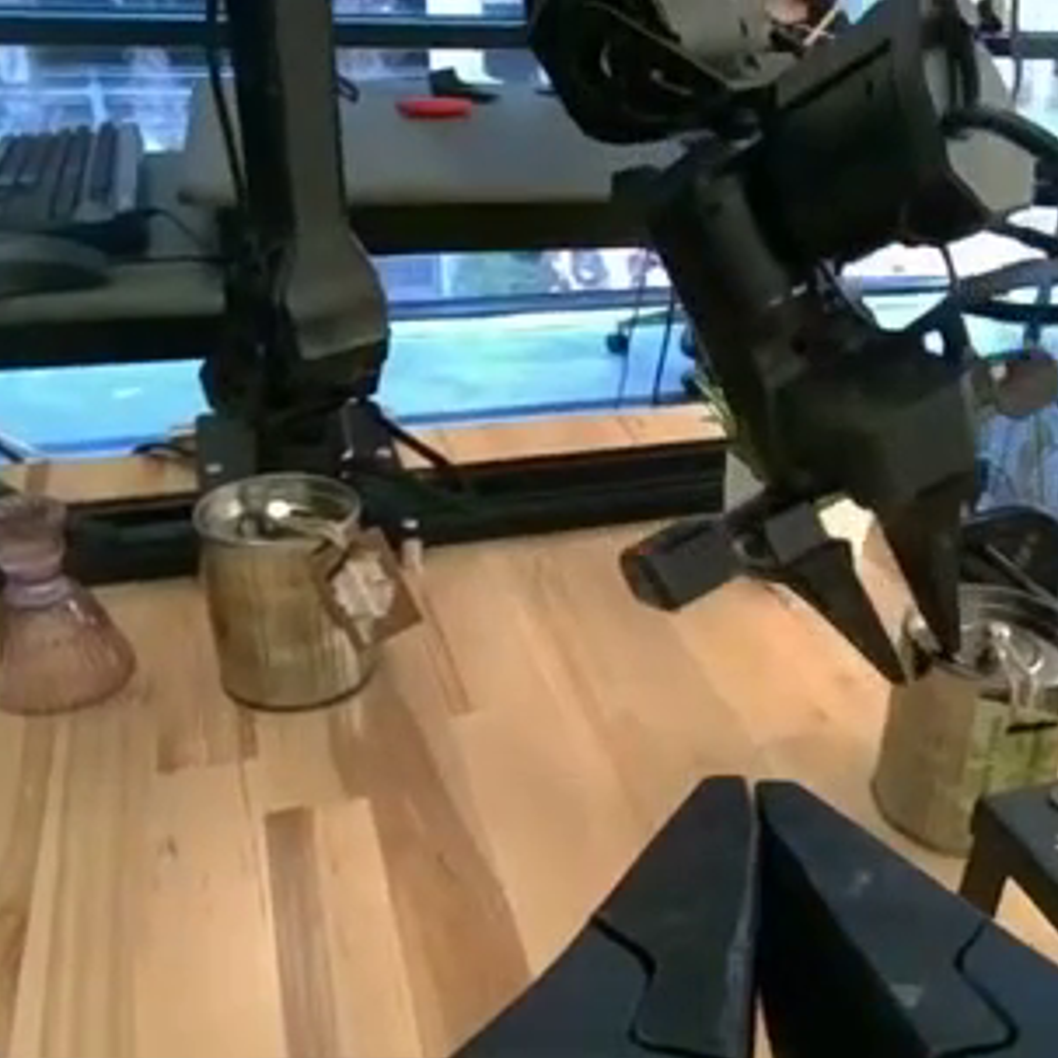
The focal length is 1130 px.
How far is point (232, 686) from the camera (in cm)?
56.0
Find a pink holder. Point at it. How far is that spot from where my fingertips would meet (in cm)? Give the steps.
Where the fingertips would meet: pixel (767, 821), depth ≈ 10.9 cm
Pink holder: pixel (50, 626), depth ≈ 54.3 cm
Forward = object depth - fingertip depth = 54.3 - 10.9 = 43.4 cm
Right of the fingertips ≈ -30.4 cm
Down from the fingertips ≈ -2.0 cm
Total distance = √(forward² + right² + down²) = √(43.4² + (-30.4)² + (-2.0)²) = 53.0 cm
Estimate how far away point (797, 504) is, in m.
0.420
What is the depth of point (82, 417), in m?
0.887
